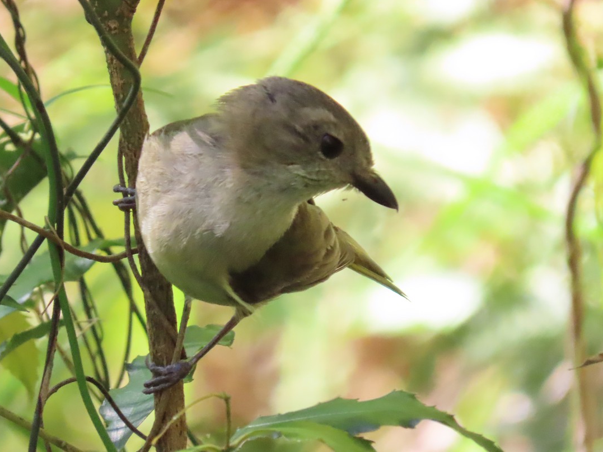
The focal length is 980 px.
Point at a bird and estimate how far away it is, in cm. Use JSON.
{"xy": [253, 200], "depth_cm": 24.6}
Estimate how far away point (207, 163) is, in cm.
25.0
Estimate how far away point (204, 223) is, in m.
0.244
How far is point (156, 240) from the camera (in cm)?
23.9
